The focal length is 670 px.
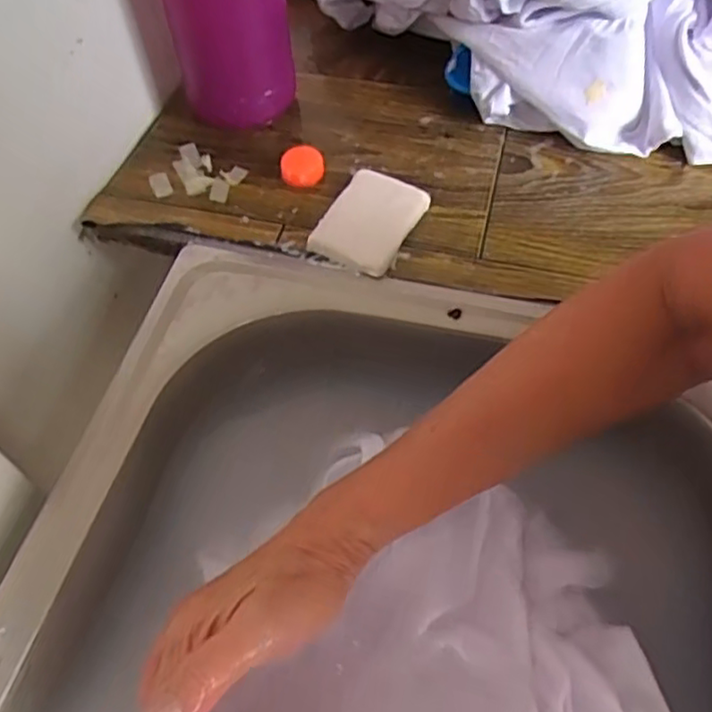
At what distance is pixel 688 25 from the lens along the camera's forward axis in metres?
0.474

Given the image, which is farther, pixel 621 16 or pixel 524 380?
pixel 621 16

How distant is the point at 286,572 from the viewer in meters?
0.290

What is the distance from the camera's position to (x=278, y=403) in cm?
44.4

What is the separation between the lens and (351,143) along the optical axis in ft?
1.707

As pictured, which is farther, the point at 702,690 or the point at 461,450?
the point at 702,690

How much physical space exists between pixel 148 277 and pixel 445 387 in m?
0.290

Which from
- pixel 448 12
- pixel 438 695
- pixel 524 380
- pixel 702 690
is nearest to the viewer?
pixel 524 380

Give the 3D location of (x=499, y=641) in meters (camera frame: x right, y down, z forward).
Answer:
(0.078, 0.155, 0.363)

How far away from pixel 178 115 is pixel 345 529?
0.391m

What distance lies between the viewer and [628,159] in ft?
1.641

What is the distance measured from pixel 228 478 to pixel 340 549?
146 mm

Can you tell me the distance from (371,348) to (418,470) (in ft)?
0.469

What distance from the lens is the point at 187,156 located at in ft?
1.697

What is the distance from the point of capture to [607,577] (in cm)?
38.6

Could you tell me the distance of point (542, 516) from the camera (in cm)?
40.9

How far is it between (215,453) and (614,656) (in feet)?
0.846

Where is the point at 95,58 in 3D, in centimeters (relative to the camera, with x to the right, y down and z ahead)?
(-18.0, -20.6, 46.4)

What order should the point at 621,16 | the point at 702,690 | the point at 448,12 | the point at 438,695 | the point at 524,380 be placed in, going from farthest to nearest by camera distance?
the point at 448,12, the point at 621,16, the point at 702,690, the point at 438,695, the point at 524,380

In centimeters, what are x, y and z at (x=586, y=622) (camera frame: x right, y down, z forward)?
(12.7, 14.7, 37.1)

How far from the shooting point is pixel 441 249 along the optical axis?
1.510 feet

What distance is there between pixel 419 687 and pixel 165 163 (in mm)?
403

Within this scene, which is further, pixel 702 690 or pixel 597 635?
pixel 702 690
